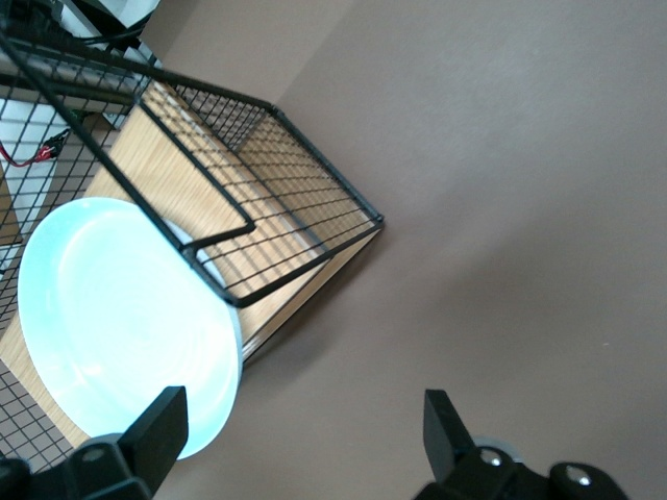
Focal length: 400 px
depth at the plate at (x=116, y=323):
286 millimeters
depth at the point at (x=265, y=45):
381 millimeters
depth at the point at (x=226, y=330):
249 millimeters
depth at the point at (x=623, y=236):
316 millimeters
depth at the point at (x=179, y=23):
404 millimeters
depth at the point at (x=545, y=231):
334 millimeters
